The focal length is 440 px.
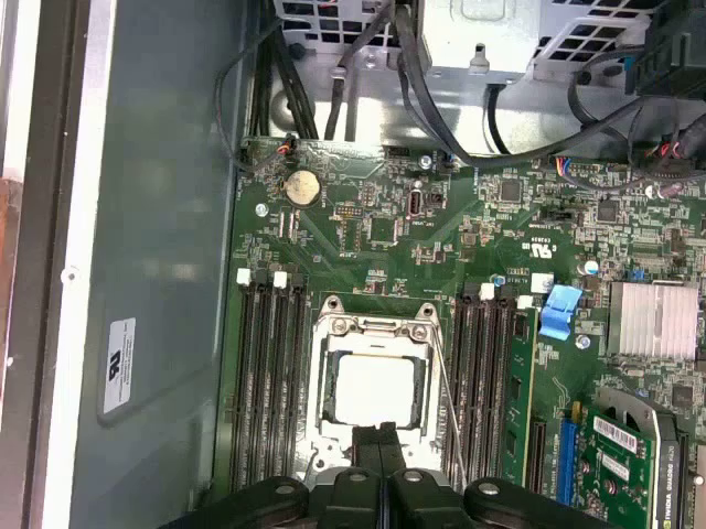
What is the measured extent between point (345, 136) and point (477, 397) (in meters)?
0.173

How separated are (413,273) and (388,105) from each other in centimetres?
10.2

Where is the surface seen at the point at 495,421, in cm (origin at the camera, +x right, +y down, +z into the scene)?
(8.3, 8.8, 25.1)

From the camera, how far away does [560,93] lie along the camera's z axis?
0.247 metres

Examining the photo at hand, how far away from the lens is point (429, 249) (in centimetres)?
25.5

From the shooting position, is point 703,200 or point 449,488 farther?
point 703,200

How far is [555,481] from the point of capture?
0.825ft

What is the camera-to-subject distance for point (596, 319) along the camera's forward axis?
25.4cm

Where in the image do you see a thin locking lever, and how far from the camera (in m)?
(451, 397), 0.251 m

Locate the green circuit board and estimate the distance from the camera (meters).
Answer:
(375, 236), 0.255 meters

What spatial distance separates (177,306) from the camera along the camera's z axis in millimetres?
194

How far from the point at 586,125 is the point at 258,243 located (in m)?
0.204

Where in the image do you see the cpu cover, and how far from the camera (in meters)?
[375, 327], 0.249 meters

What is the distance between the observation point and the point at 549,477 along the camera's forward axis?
252mm

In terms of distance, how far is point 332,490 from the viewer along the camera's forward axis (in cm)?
10.6

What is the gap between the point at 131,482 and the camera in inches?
6.43

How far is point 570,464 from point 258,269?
0.209m

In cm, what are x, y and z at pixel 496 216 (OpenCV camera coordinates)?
(8.6, -3.1, 25.6)

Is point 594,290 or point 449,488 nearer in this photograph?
point 449,488

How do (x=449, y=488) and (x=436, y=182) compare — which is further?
(x=436, y=182)
